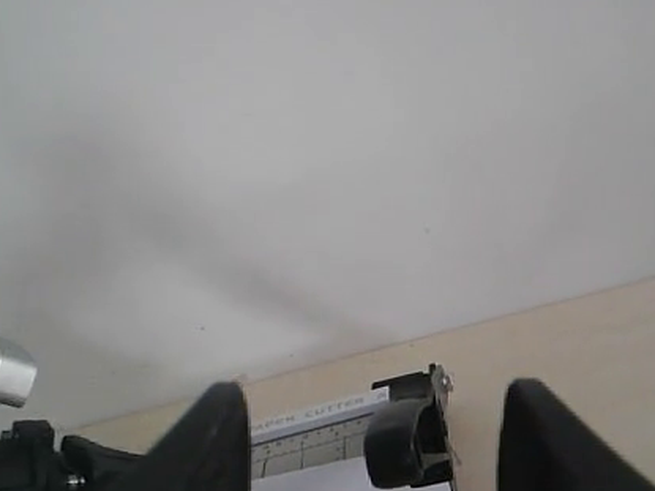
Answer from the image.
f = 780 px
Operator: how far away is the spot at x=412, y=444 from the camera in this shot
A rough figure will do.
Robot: 26cm
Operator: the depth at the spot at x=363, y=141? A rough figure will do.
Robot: 62cm
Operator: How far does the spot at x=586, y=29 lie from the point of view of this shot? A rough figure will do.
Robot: 57cm
